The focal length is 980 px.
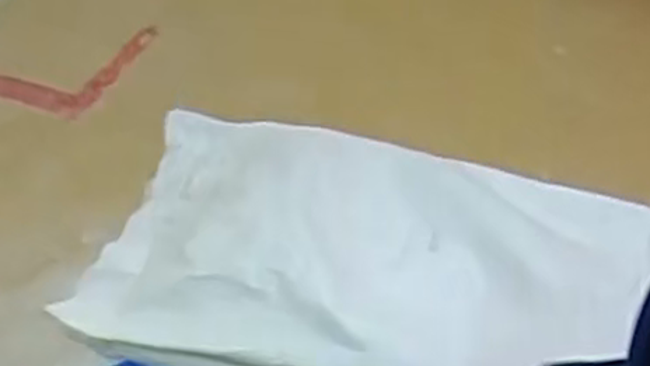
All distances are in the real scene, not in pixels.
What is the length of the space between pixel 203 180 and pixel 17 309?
2.416ft

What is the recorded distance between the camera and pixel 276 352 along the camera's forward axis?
3.880 ft

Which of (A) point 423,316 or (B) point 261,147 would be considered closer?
(A) point 423,316

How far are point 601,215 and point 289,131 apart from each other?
455 mm

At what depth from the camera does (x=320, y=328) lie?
3.902 feet

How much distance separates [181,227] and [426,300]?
346 mm

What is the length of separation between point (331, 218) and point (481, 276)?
0.681 ft

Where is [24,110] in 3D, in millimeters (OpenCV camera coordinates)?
(-718, -173, 2341)

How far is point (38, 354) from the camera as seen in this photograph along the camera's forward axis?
1.874 m

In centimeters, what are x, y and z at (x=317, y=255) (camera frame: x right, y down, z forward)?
(-1.0, 9.3, 124.5)

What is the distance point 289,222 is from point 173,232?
174mm

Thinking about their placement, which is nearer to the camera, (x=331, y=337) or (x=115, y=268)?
(x=331, y=337)

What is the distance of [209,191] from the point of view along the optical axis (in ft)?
4.426

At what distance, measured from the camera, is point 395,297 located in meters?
1.244

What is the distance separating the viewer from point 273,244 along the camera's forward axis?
4.100 feet

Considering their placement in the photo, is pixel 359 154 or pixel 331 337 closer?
pixel 331 337

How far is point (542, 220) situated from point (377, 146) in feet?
0.816

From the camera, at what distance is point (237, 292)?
1.221 meters

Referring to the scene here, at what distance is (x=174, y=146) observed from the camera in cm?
153.3

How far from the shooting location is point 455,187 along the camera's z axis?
1.355 metres

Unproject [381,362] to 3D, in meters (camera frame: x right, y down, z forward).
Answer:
(0.068, 0.215, 1.170)
